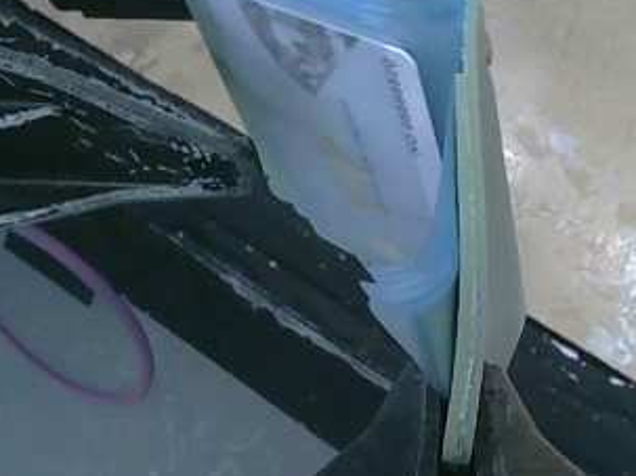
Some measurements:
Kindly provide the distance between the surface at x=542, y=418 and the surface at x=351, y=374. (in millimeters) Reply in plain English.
Just about 94 mm.

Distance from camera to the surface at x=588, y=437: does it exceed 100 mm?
Yes.

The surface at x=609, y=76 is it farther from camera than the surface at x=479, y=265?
Yes.

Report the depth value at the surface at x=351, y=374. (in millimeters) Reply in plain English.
It's roughly 394 mm from the lens.

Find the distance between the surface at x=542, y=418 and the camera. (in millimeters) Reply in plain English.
The camera is 350 mm from the surface at x=542, y=418.

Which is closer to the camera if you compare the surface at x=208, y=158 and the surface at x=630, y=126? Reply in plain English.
The surface at x=208, y=158, it seems.

